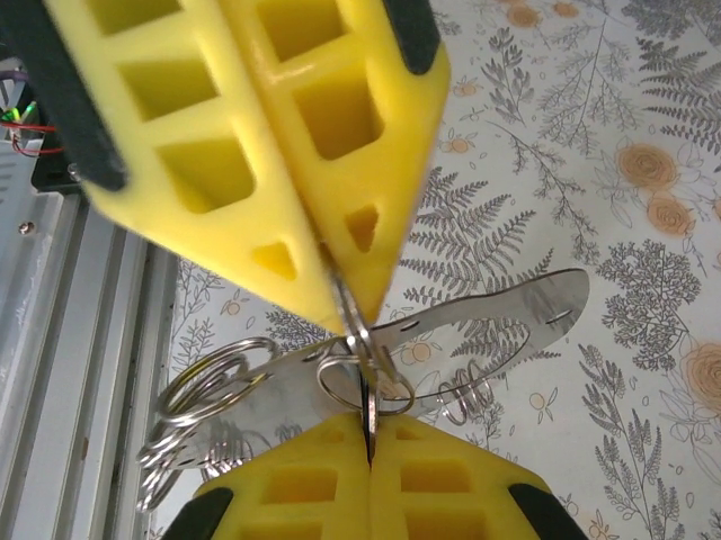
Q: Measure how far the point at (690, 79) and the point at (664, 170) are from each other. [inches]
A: Roughly 3.9 in
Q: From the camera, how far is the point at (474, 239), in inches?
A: Roughly 11.1 in
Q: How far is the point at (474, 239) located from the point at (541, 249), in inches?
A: Roughly 1.6 in
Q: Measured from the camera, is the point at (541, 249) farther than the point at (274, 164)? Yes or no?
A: Yes
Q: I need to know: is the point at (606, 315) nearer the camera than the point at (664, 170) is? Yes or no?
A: Yes
